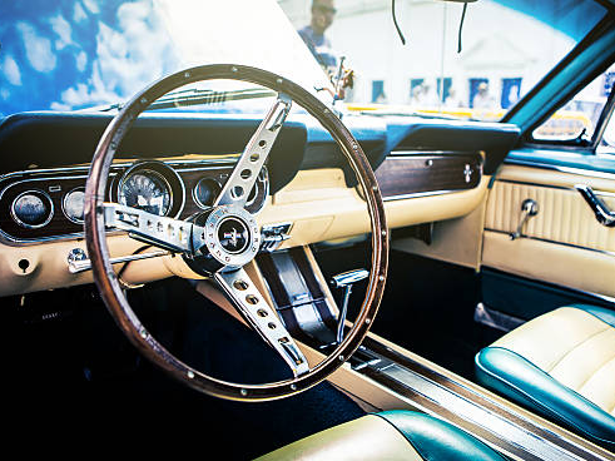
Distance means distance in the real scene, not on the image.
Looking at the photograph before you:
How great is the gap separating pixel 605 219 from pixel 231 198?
1720mm

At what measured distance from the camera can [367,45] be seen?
450 inches

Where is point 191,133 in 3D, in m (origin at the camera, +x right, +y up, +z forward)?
(-0.33, 0.27, 1.46)

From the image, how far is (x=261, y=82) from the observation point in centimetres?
115

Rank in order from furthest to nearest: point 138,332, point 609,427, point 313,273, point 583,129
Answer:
point 583,129 → point 313,273 → point 609,427 → point 138,332

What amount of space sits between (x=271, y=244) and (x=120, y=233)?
451mm

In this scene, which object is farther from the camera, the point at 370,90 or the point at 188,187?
the point at 370,90

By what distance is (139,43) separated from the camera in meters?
1.64

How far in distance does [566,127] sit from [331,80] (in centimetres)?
125

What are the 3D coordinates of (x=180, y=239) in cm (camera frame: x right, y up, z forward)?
(-27, -2, 113)

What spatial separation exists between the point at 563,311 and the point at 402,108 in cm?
133

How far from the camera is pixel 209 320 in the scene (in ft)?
7.49

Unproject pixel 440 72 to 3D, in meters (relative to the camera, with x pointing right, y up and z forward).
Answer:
(0.62, 0.74, 2.42)

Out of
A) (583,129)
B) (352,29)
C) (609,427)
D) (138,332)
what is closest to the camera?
(138,332)

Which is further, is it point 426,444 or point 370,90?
point 370,90

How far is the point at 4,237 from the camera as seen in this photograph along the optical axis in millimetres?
1342

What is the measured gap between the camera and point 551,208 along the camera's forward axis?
2.38 metres

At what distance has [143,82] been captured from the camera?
5.47ft

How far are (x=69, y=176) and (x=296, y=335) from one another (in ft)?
2.95

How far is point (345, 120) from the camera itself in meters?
1.93

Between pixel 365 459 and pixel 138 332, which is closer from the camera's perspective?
pixel 138 332

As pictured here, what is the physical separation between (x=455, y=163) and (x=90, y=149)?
167 cm

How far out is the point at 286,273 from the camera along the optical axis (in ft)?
6.59
